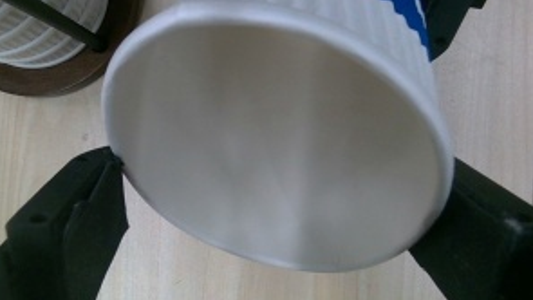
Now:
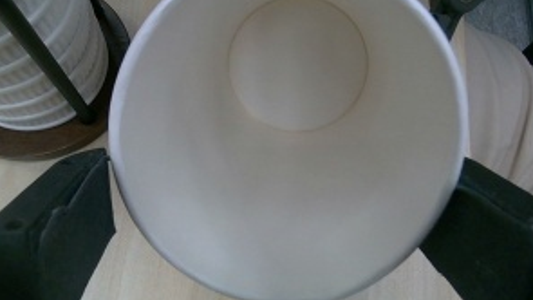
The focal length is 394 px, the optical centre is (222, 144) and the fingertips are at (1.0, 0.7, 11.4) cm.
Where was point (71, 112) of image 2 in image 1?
[80, 44]
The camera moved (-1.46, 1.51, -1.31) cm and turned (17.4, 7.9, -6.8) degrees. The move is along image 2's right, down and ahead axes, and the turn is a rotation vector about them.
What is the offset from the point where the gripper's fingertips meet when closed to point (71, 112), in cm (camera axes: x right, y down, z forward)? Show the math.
In image 1: (80, 44)
Lens distortion: small
Corrected for the turn = (80, 44) rotated by (-17.4, -7.9, 6.8) degrees = (28, 144)
Parallax in x = 28 - 71 = -43 px
Pixels from centre = 28 - 222 = -194 px
Depth = (focal length * move right - pixels from centre * move ahead) / parallax = (394 * (-1.46) - (-194) * (-1.31)) / (-43) = (-575.24 - 254.14) / (-43) = -829.38 / (-43) = 19.3 cm
Right of the camera = (x - centre x) * depth / focal length = (71 - 222) * 19.3 / 394 = -7.4 cm
Down from the camera = (y - centre y) * depth / focal length = (112 - 144) * 19.3 / 394 = -1.6 cm
Offset = (right, down, depth) - fingertips = (-7.4, -1.6, 19.3) - (1.0, 0.7, 11.4) = (-8.4, -2.3, 7.9) cm
If I closed now, would that point be between the fingertips? no
